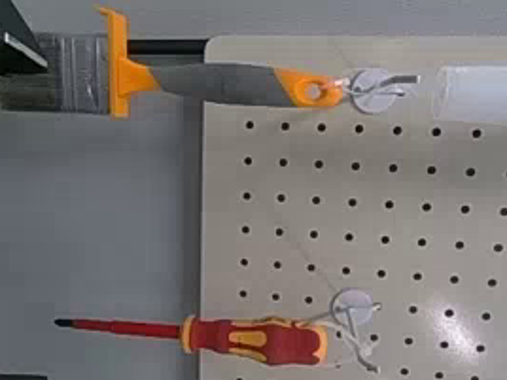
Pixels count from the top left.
How far should the jaws open to grab the handle at 275,341 in inches? 1.0 inches
length the handle at 275,341 please
(in inches) 3.8 inches
Need depth of the handle at 275,341 from the camera. (in inches) 10.5 inches
